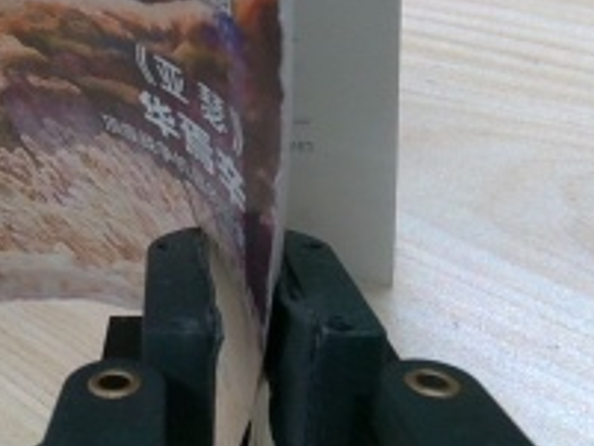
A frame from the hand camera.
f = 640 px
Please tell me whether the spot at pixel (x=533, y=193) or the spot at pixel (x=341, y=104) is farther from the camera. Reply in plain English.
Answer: In terms of distance to the camera, between the spot at pixel (x=533, y=193) and the spot at pixel (x=341, y=104) the larger belongs to the spot at pixel (x=533, y=193).
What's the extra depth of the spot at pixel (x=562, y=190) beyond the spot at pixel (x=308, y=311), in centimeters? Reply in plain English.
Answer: The difference in camera distance, the spot at pixel (x=562, y=190) minus the spot at pixel (x=308, y=311), is 9.9 centimetres.
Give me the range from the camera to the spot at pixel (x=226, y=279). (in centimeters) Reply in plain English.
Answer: The camera's distance to the spot at pixel (x=226, y=279) comes out to 8.8 centimetres.
